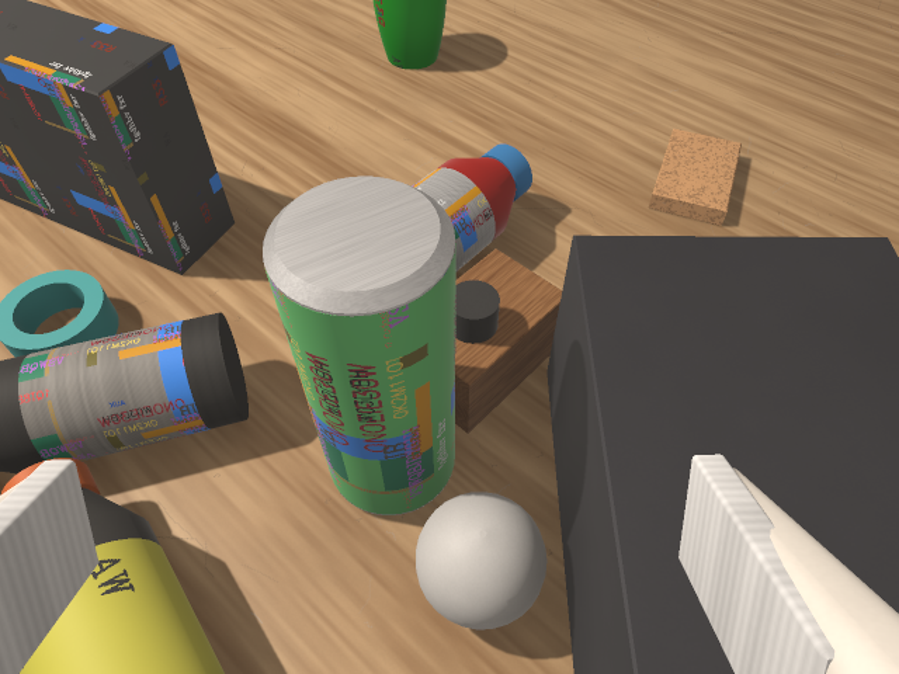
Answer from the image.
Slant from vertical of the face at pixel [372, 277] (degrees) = 90°
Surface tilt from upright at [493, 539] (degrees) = 80°
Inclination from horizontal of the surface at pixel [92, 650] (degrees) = 1°
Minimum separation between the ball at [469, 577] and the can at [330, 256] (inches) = 0.5 in
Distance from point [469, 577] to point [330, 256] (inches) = 4.4 in
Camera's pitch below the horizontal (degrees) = 52°
